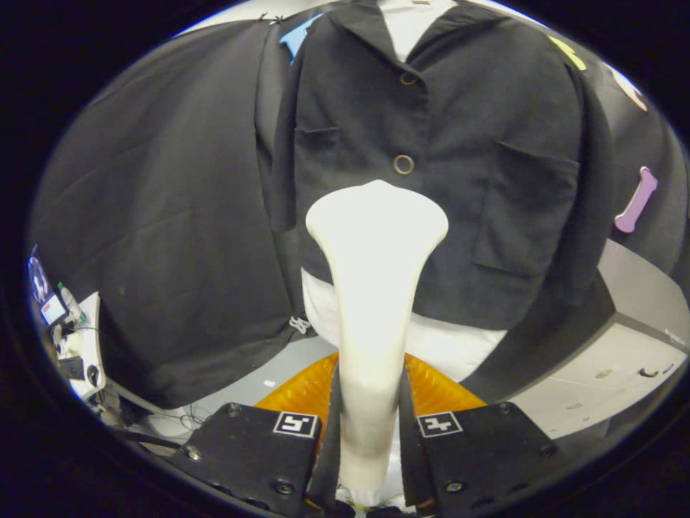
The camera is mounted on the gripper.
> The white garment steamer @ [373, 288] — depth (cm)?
Its depth is about 12.7 centimeters.
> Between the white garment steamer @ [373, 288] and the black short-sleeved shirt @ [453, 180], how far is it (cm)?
Looks like 14.5 centimeters.
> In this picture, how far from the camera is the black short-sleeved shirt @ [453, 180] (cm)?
Estimated at 18.6 centimeters.
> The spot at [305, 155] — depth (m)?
0.254 meters.
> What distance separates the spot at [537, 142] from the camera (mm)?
I'd estimate 124 millimeters.
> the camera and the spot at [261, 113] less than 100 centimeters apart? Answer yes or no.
Yes.
